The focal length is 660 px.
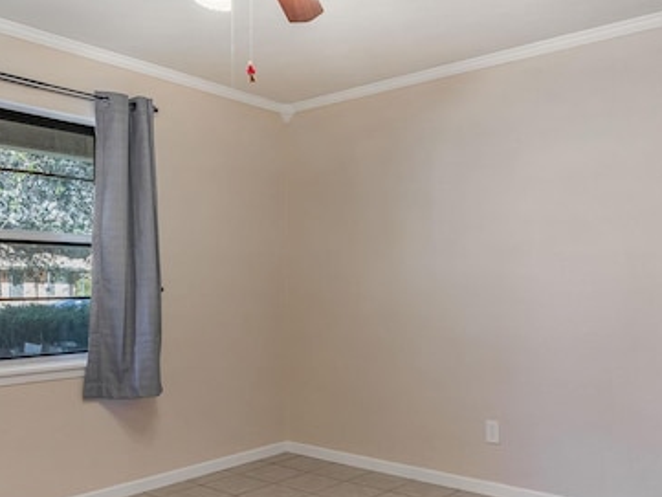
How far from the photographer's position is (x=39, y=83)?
3353 millimetres

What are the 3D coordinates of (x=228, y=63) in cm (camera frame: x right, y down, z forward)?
(-59, -105, 382)

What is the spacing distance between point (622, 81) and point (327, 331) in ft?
7.55

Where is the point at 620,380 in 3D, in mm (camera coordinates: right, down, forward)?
(1429, 655, 3260)

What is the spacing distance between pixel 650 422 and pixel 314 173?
2.56m

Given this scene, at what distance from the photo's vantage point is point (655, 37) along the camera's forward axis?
3.24 m

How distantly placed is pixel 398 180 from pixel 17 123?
216 cm

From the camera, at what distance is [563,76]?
352 centimetres

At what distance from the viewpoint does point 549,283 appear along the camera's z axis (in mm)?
3509

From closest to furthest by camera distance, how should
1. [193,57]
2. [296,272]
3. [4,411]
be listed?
[4,411]
[193,57]
[296,272]

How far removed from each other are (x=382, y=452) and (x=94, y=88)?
108 inches

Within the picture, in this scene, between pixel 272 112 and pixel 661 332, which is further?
pixel 272 112

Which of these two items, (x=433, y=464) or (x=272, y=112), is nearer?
(x=433, y=464)

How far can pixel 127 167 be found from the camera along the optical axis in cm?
360

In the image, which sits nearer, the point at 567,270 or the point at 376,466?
the point at 567,270

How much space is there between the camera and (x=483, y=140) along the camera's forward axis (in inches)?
149

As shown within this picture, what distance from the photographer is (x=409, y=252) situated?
13.4ft

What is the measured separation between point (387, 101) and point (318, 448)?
7.67 ft

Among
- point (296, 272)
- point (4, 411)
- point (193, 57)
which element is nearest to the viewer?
point (4, 411)

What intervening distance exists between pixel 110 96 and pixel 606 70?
2552 mm

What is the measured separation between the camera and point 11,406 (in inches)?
125

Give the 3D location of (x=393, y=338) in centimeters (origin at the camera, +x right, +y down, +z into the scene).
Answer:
(39, 57, 412)

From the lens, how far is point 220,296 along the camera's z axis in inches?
167
